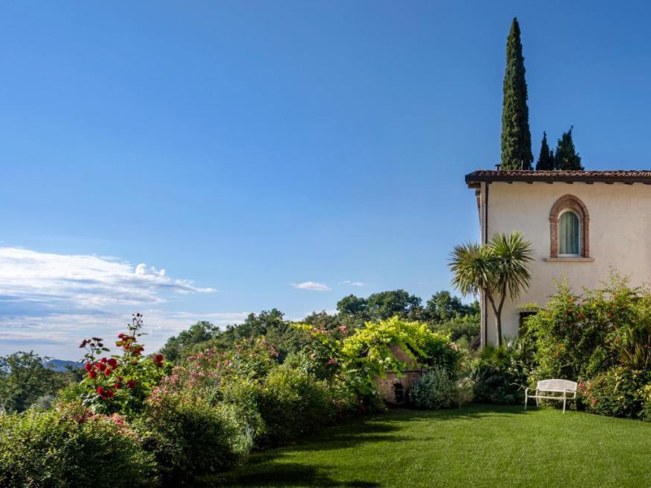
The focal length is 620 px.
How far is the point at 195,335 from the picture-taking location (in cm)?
3634

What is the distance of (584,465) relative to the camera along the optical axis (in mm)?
7679

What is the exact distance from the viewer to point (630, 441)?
920cm

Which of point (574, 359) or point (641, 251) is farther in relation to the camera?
point (641, 251)

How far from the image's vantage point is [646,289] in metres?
17.8

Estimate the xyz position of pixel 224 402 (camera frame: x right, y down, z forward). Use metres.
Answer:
(-1.44, 2.28, 9.07)

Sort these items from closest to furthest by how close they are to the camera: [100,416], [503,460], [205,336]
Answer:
[100,416] < [503,460] < [205,336]

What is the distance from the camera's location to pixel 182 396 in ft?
25.8

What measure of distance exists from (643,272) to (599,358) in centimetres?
596

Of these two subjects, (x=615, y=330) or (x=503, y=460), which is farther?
(x=615, y=330)

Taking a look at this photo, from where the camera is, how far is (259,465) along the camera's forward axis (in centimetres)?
781

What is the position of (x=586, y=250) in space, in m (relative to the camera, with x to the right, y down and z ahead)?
(7.89, 0.19, 18.29)

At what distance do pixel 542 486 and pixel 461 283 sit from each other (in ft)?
35.7

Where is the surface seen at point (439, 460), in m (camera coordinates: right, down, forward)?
(1.48, 2.81, 7.98)

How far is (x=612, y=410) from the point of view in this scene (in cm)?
1222

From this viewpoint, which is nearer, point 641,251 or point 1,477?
point 1,477

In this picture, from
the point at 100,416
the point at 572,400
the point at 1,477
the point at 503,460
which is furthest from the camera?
the point at 572,400

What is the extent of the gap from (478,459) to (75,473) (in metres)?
4.97

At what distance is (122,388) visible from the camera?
23.5 feet

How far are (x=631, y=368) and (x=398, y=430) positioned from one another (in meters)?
5.79

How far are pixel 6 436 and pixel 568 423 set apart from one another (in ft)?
29.9

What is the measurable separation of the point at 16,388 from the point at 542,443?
18.0m

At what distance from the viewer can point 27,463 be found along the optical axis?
5208mm
